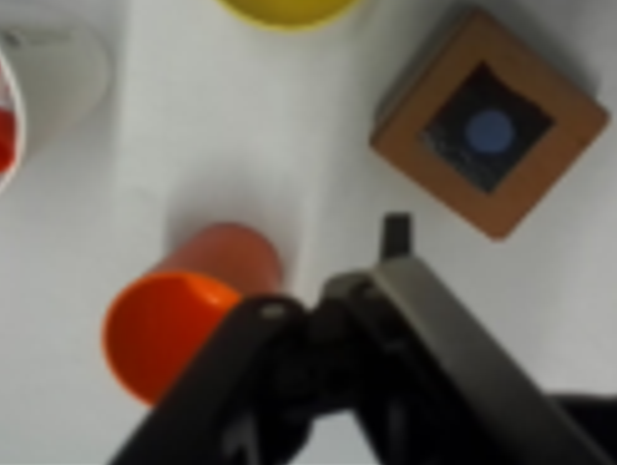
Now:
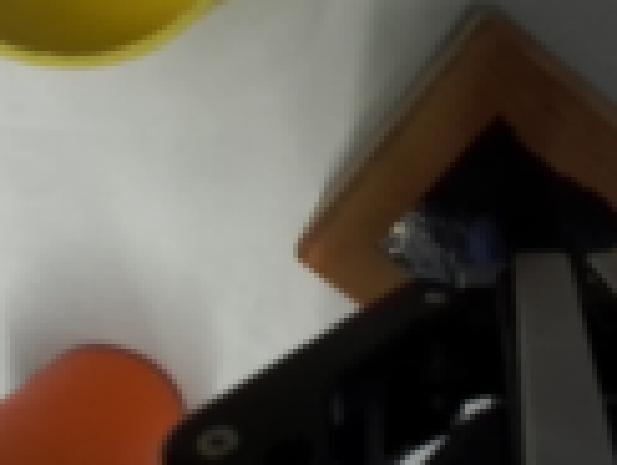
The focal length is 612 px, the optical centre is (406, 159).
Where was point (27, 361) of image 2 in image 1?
[177, 237]
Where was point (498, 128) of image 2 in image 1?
[482, 68]
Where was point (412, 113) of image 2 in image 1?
[436, 60]
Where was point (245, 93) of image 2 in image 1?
[329, 57]
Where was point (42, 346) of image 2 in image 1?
[188, 226]
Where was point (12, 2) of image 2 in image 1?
[242, 0]
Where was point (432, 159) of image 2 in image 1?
[447, 85]
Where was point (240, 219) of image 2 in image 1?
[322, 137]
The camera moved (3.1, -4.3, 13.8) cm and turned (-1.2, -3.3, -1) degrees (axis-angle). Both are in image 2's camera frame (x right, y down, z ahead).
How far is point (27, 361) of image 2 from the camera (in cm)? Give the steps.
Same point in image 1: (177, 237)
Lens distortion: small
Corrected for the turn = (177, 237) rotated by (1.2, 3.3, 1) degrees = (216, 219)
Disparity in x = 216 - 27 = 189 px
Pixels from centre = 216 - 406 = -190 px
Depth = (focal length * move right - pixels from centre * move ahead) / disparity = (612 * 3.1 - (-190) * 13.8) / 189 = (1897.2 - (-2622)) / 189 = 4519.2 / 189 = 23.9 cm
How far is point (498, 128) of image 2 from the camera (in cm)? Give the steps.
Same point in image 1: (482, 68)
Lens distortion: small
Corrected for the turn = (482, 68) rotated by (1.2, 3.3, 1) degrees = (520, 56)
Disparity in y = 56 - 128 = -72 px
Pixels from centre = 56 - 159 = -103 px
Depth = (focal length * move down - pixels from centre * move ahead) / disparity = (612 * (-4.3) - (-103) * 13.8) / (-72) = (-2631.6 - (-1421.4)) / (-72) = -1210.2 / (-72) = 16.8 cm
